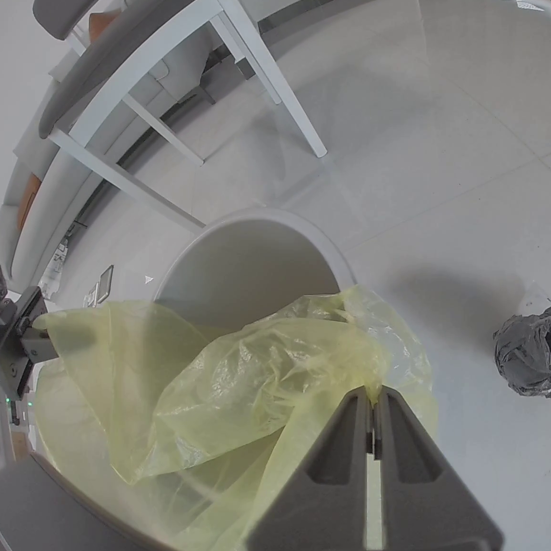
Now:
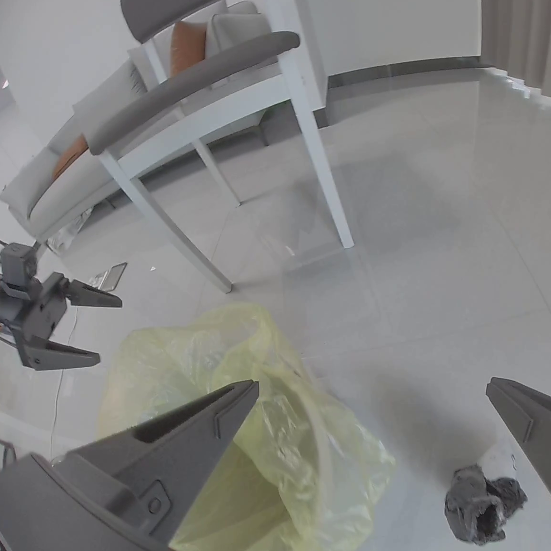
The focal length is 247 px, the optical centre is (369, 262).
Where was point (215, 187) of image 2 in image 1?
[177, 155]
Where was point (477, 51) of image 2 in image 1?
out of view
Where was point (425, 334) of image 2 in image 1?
[422, 208]
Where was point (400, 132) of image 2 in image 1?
[346, 46]
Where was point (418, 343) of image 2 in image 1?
[417, 218]
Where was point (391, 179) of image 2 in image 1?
[348, 86]
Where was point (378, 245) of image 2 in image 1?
[352, 145]
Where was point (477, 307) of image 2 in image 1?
[467, 171]
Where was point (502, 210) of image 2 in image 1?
[468, 85]
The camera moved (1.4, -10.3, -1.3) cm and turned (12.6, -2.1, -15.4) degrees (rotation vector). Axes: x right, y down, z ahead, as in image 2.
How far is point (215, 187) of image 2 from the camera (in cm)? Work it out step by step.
Same point in image 1: (177, 155)
Lens distortion: too large to triangulate
Depth by eye ≈ 94.7 cm
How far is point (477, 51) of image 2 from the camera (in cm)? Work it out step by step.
Same point in image 1: out of view, so can't triangulate
Depth by eye ≈ 135.8 cm
